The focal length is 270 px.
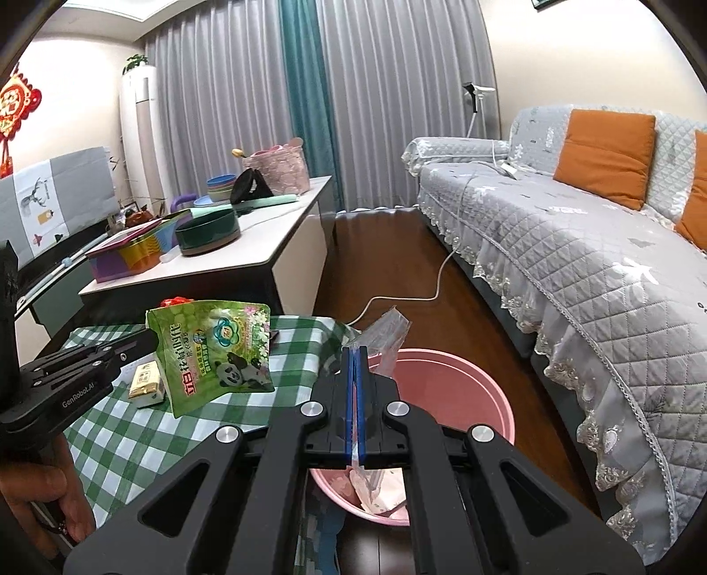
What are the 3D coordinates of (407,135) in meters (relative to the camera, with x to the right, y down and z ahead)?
(0.437, -1.246, 1.902)

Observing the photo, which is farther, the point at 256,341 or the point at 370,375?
the point at 256,341

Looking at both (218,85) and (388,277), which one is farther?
(218,85)

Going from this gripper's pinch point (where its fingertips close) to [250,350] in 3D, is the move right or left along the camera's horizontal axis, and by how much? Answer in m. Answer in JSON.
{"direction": "left", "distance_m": 0.090}

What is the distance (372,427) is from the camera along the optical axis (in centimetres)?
7.4

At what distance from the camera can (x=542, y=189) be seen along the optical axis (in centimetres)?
69.3

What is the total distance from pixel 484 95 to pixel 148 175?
263.8 centimetres

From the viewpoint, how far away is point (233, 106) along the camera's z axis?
5.619 ft

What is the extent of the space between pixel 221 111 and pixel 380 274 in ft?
6.46

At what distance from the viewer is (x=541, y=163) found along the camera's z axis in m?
1.10

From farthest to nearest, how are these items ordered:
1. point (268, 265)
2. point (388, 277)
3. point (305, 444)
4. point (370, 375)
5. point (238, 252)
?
point (388, 277), point (238, 252), point (268, 265), point (370, 375), point (305, 444)

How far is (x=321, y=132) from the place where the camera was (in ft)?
6.03

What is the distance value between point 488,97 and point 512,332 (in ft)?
6.70

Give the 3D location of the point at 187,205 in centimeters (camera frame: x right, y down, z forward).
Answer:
(-64.4, -32.9, 87.6)

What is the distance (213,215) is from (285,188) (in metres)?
0.38

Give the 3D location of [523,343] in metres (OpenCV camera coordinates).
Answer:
(0.432, 0.135, 0.583)

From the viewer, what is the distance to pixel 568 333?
1.241ft

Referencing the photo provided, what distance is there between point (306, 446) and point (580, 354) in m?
0.51

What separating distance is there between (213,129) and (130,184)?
0.84m

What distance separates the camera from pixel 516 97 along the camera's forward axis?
134.1 cm

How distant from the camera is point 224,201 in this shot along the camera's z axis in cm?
84.7

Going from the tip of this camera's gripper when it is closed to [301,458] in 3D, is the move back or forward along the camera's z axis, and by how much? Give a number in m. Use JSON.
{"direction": "back", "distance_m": 0.068}

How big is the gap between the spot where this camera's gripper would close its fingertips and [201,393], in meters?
0.16

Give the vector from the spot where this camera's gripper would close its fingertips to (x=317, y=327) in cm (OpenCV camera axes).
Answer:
(-5.5, 2.0, 27.4)

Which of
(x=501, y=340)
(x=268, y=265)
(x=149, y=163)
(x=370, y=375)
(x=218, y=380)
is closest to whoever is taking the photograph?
(x=370, y=375)

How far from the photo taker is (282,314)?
1.465 ft

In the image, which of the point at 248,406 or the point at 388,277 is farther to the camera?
the point at 388,277
